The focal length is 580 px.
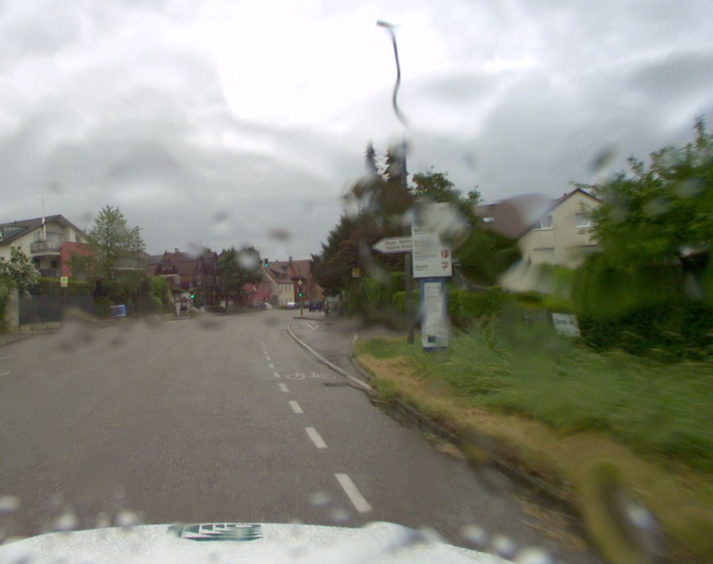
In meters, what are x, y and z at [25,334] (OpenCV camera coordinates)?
(-16.18, 2.53, 25.44)

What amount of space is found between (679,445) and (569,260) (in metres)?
7.13

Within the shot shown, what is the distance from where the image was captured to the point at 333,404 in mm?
9017

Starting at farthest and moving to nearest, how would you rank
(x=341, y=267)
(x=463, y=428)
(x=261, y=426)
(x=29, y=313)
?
1. (x=341, y=267)
2. (x=29, y=313)
3. (x=261, y=426)
4. (x=463, y=428)

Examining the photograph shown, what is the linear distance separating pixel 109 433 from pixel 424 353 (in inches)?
218

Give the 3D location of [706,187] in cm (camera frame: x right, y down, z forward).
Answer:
(502, -138, 1059)

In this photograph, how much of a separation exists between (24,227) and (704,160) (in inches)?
2304

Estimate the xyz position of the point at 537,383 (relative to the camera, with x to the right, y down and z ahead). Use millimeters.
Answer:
(2015, 1211, 7734)

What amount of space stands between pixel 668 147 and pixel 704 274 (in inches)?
90.0

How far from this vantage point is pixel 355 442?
6.70 meters

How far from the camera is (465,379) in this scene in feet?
27.5

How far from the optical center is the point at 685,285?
502 inches

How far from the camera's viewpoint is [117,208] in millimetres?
50110

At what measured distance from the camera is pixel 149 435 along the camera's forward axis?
654 cm

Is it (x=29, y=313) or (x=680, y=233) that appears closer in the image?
(x=680, y=233)

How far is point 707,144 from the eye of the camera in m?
10.9

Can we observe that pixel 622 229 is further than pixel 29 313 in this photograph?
No

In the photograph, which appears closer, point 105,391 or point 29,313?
point 105,391

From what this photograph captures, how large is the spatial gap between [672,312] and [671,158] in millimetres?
2435

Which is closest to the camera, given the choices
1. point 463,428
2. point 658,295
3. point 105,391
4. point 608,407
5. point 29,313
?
point 608,407

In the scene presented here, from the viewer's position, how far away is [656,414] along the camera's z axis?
5577mm

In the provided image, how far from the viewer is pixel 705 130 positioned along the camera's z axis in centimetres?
1130

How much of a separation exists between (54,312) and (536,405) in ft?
109
